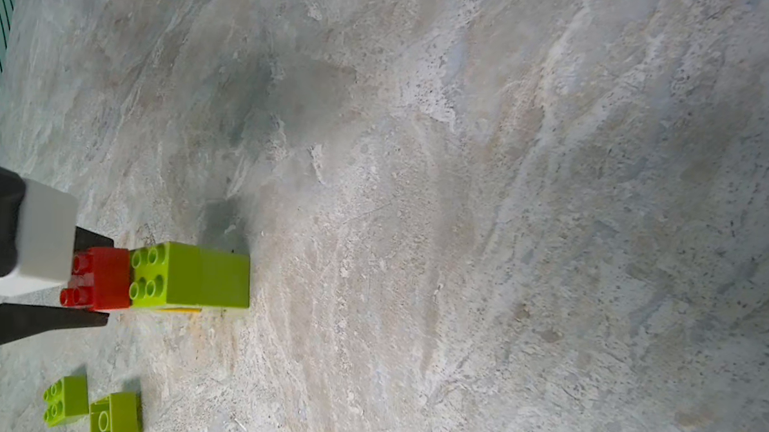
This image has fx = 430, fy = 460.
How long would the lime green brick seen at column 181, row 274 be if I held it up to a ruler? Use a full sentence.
The estimated length of the lime green brick seen at column 181, row 274 is 0.064 m.
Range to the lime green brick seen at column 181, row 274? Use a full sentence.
The lime green brick seen at column 181, row 274 lies at roughly 0.231 m from the camera.
